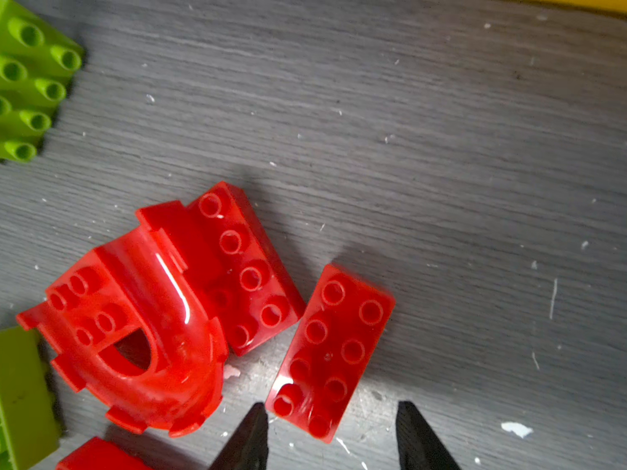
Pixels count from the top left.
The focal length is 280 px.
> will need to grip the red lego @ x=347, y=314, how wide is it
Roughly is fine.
About 3 cm across.
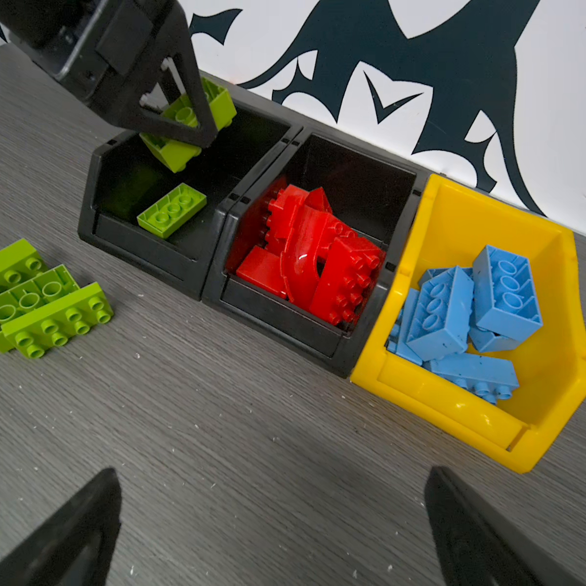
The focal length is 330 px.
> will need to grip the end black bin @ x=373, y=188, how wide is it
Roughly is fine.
About 12 cm across.
